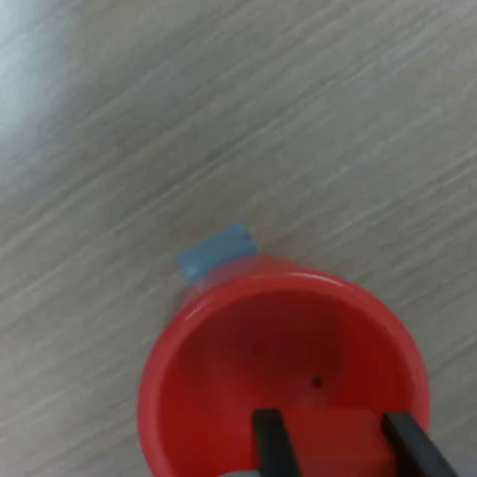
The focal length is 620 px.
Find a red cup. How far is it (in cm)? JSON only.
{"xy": [272, 332], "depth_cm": 26.9}
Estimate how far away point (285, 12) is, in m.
0.26
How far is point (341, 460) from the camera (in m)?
0.14
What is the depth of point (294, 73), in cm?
26.0
